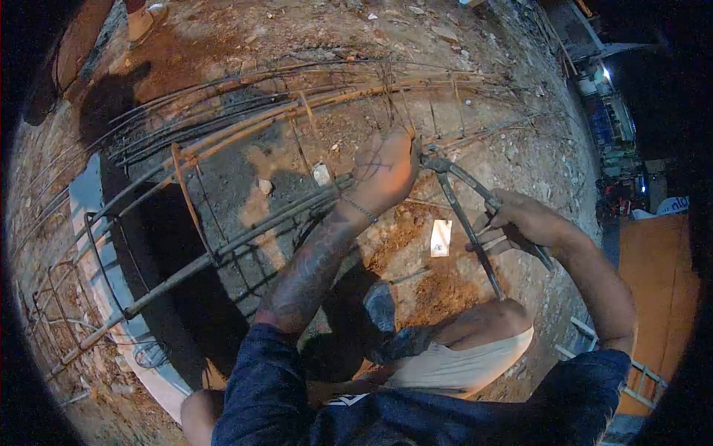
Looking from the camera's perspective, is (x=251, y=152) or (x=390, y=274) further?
(x=390, y=274)

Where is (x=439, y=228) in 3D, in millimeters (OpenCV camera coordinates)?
(260, 26, 700)

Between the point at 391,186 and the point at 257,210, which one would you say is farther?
the point at 257,210

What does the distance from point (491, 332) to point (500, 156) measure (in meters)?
0.90

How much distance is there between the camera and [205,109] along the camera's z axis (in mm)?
438

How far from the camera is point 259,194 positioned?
1.616 ft

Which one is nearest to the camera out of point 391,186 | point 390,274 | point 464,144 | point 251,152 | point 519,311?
point 391,186

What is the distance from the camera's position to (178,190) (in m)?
0.56

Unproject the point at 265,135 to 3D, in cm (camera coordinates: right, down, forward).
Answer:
(-23.1, -21.0, 50.8)

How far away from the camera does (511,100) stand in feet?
3.53

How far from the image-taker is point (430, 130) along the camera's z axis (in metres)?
0.71

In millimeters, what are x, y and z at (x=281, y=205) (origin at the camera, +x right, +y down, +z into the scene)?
(-183, -36, 525)

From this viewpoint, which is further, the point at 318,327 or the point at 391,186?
the point at 318,327

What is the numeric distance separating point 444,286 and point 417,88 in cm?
70.8

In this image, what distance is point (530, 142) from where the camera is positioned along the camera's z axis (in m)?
1.12

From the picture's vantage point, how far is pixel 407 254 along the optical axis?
0.65 m

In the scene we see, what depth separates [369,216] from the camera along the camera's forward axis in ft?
0.80

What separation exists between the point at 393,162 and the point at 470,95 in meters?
0.92

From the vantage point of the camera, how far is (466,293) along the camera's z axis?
2.429 feet

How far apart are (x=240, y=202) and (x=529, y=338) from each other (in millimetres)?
634

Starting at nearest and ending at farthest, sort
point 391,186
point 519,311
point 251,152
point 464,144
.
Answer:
point 391,186, point 519,311, point 251,152, point 464,144

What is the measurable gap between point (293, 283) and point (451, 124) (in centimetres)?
80.8

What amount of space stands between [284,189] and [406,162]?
0.36 metres
